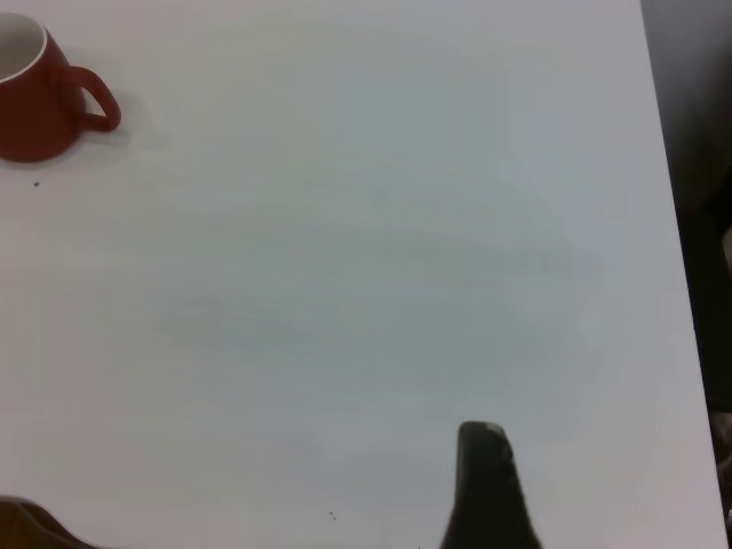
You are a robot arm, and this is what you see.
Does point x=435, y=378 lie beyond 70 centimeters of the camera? No
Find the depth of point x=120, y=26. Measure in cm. 65.7 centimeters
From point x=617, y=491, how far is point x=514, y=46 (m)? 0.406 meters
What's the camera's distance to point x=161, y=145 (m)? 0.591 meters
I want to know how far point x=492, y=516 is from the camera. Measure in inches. 3.7 inches
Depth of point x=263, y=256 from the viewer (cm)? 54.1 centimeters
